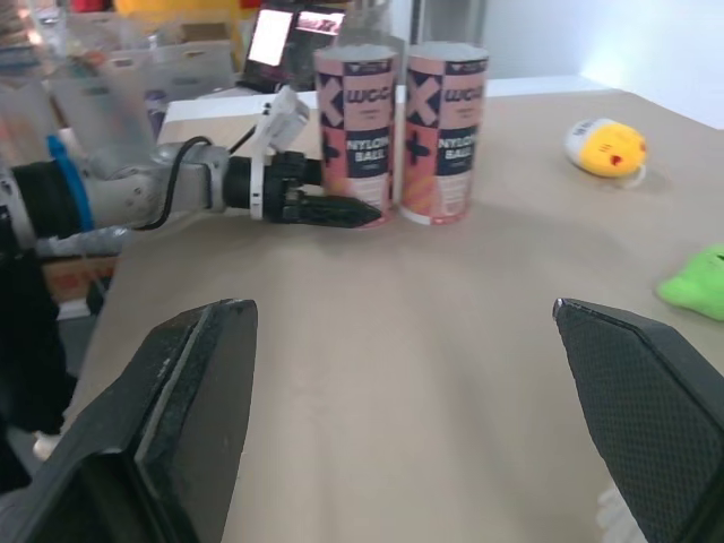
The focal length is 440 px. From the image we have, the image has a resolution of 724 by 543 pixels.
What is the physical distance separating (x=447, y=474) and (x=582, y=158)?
1.339ft

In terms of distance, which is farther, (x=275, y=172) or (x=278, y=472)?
(x=275, y=172)

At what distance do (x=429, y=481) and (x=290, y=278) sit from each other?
193 mm

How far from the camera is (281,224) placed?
0.427 metres

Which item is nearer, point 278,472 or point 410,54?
point 278,472

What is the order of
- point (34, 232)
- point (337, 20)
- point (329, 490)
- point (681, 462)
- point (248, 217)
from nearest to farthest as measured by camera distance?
point (681, 462), point (329, 490), point (34, 232), point (248, 217), point (337, 20)

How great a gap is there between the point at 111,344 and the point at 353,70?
0.271m

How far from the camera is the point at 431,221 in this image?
42.1 centimetres

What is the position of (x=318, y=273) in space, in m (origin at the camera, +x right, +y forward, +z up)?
(-0.037, 0.369, -0.001)

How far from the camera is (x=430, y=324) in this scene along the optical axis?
0.320 meters

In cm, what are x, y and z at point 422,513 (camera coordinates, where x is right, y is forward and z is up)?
(2.9, 21.7, -11.8)

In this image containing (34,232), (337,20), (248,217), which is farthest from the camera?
(337,20)

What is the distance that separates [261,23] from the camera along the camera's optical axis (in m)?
1.151

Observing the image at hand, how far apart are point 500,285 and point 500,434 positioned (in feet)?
0.441

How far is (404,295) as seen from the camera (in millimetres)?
345

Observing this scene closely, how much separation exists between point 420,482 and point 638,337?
18.4cm

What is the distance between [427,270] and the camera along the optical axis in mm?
368

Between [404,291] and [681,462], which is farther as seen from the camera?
[404,291]

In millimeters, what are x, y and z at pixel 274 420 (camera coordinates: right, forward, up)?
(-52, 260, -87)

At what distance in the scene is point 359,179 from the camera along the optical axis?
0.396 meters

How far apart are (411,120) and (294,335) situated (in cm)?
20.8

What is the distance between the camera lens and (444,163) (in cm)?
38.8

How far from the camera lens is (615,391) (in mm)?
79
